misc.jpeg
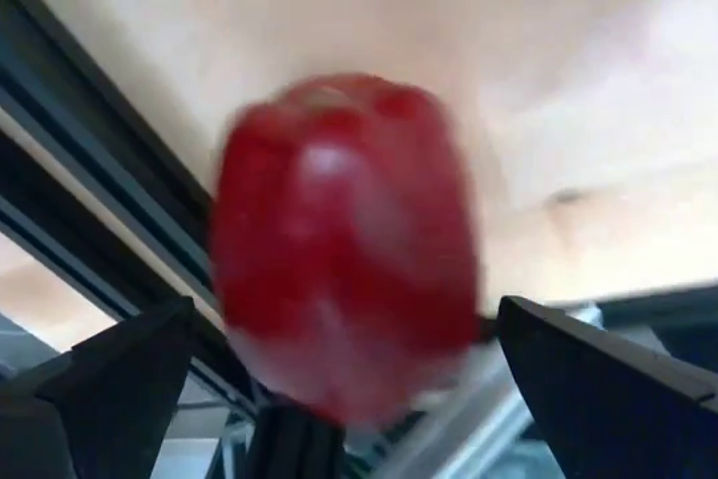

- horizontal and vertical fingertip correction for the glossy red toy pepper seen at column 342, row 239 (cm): 0.4 left, 2.7 up
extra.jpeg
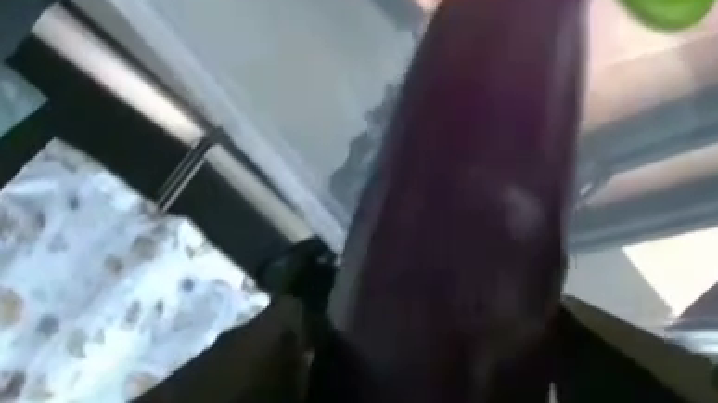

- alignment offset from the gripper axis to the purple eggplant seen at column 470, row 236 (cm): 0.2 right, 2.4 up
